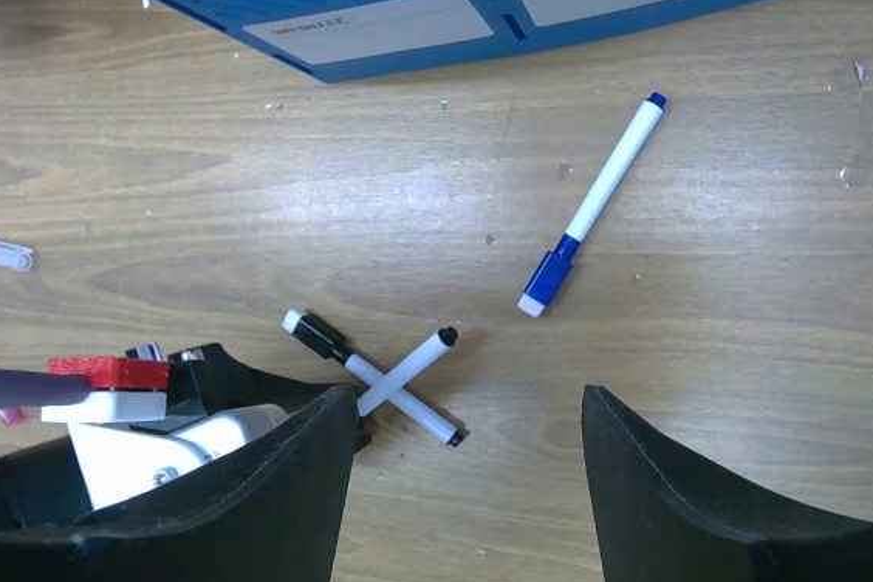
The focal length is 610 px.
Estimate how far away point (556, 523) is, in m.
0.303
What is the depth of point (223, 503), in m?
0.080
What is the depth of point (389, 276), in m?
0.311
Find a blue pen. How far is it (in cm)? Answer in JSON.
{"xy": [554, 267], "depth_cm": 27.7}
